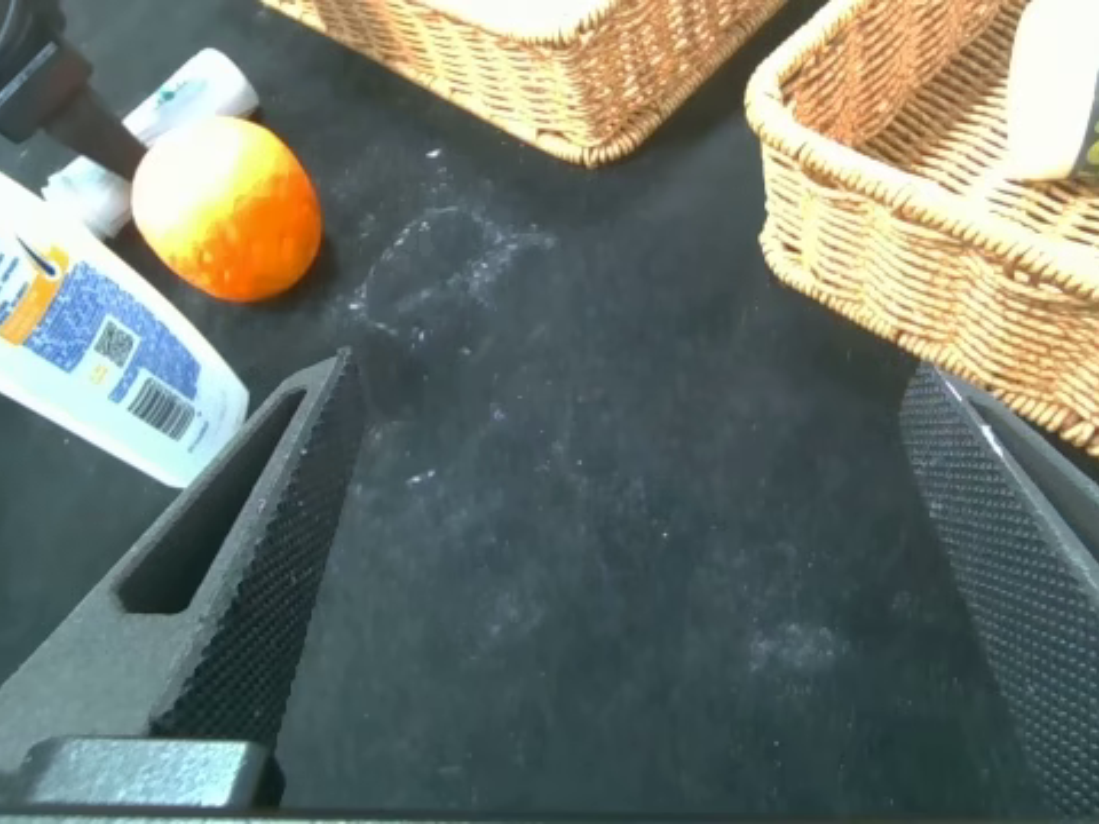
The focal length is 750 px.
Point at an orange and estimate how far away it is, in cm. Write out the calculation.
Pixel: (227, 214)
Edges: (171, 266), (288, 150)
Size in pixels = √((288 − 171)² + (266 − 150)²) = 165 px
Actual size ≈ 7.0 cm
Depth = focal length × actual size ÷ size in pixels = 750 × 7.0 ÷ 165 = 31.8 cm
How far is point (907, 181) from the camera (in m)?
0.194
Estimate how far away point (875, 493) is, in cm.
22.5
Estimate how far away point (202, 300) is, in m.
0.362
